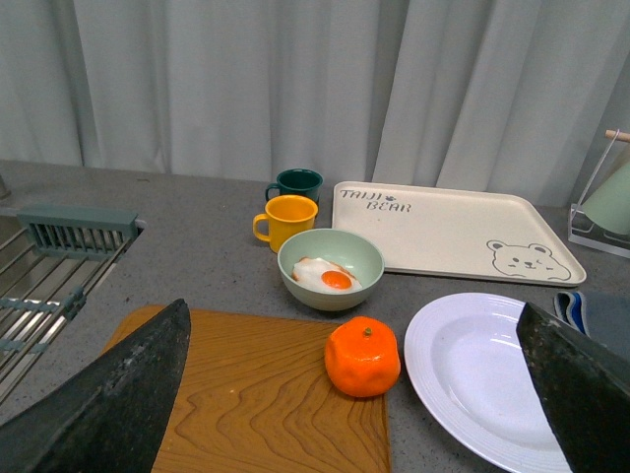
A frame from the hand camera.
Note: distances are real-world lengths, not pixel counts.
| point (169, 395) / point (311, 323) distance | 37.7 centimeters |
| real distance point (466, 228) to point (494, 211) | 10.3 centimeters |
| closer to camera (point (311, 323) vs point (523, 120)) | point (311, 323) |
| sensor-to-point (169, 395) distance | 8.9 centimeters |
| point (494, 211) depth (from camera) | 74.2 centimeters |
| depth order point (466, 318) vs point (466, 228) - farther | point (466, 228) |
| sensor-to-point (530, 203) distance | 77.7 centimeters |
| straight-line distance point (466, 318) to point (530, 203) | 43.2 centimeters |
